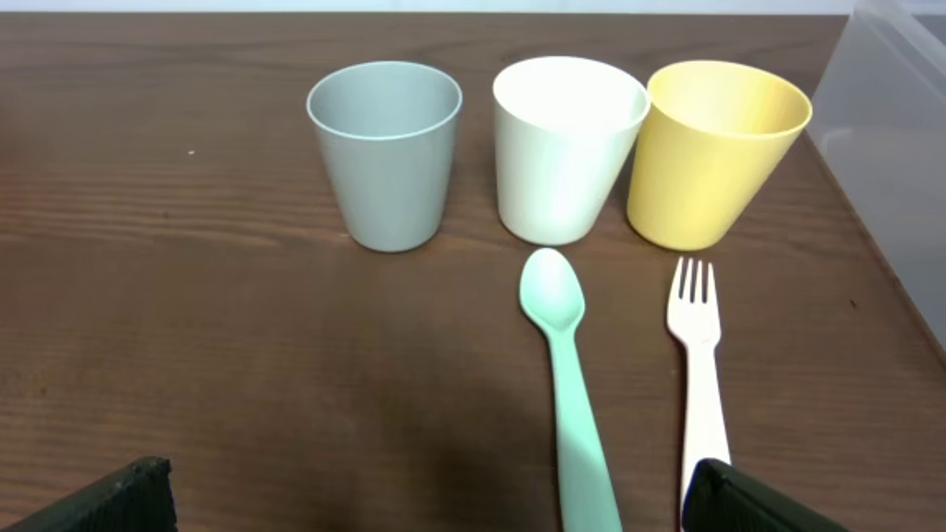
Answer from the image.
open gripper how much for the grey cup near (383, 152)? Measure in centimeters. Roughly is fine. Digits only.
7
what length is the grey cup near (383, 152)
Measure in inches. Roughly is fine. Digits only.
4
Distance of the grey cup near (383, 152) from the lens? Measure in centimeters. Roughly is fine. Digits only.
25
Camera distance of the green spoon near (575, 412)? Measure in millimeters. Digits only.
234
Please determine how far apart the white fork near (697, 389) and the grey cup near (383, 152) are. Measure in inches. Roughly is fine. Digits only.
7
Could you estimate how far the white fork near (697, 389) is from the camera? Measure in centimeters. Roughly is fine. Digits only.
24
